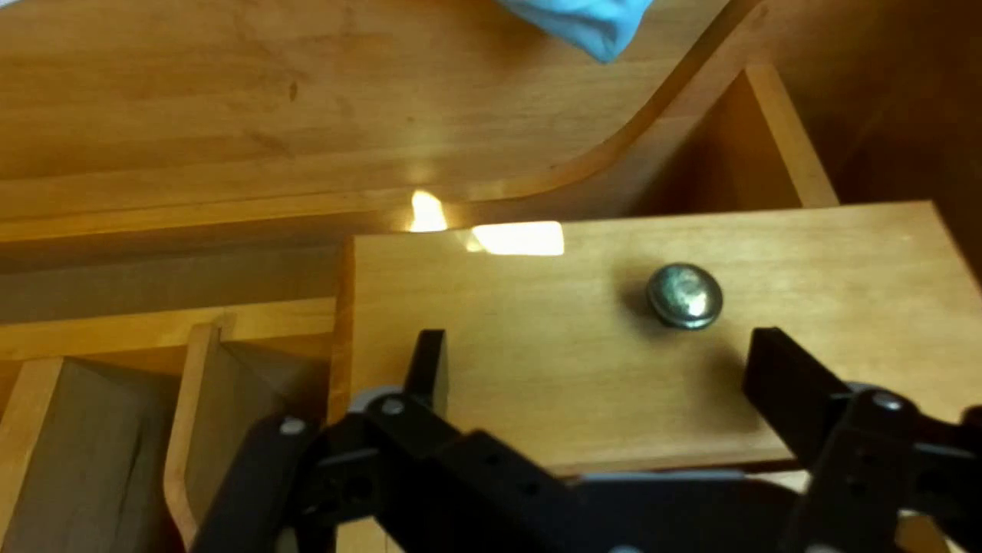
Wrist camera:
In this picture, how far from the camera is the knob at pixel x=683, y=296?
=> ~16.7 cm.
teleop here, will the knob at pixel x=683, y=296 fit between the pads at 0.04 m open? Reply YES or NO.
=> YES.
